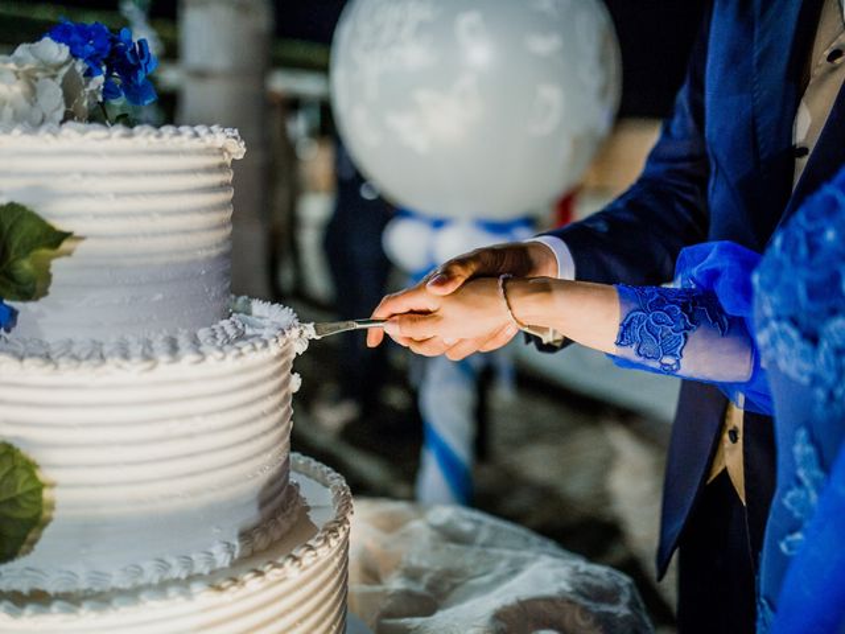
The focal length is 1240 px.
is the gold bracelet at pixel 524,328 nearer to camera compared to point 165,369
no
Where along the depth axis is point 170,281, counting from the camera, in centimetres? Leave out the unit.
100.9
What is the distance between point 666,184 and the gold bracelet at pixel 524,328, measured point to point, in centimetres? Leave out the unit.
25.1
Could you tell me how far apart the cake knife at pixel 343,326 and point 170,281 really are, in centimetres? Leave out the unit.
17.7
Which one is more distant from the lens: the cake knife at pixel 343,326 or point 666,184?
point 666,184
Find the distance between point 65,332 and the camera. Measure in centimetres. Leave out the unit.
98.4
